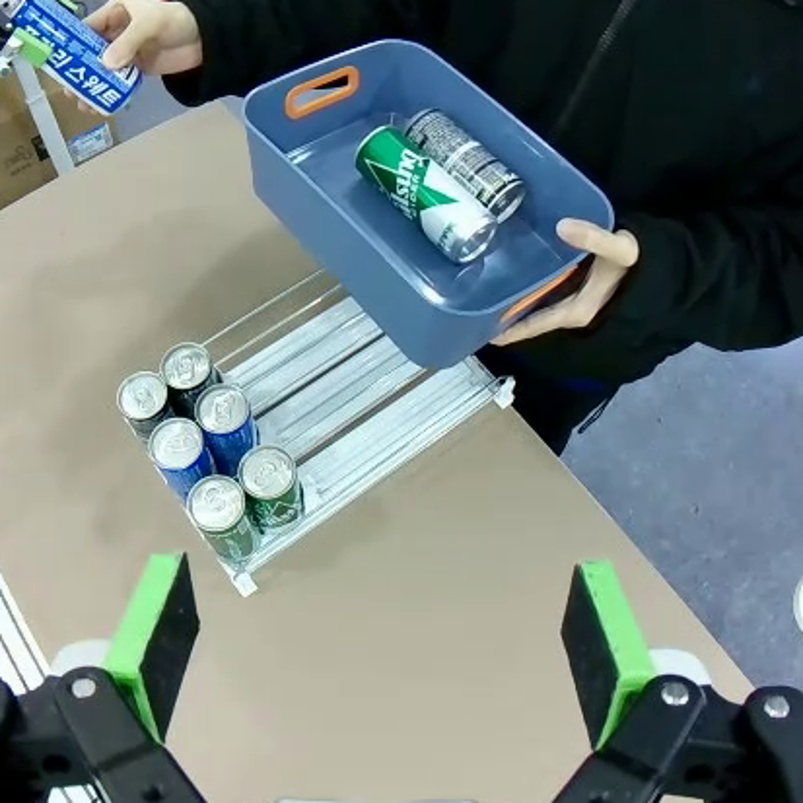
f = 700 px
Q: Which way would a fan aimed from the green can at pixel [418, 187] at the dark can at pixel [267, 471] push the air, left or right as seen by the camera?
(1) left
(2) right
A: (1)
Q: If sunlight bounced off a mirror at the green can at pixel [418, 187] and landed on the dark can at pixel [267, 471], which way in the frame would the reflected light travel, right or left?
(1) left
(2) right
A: (1)
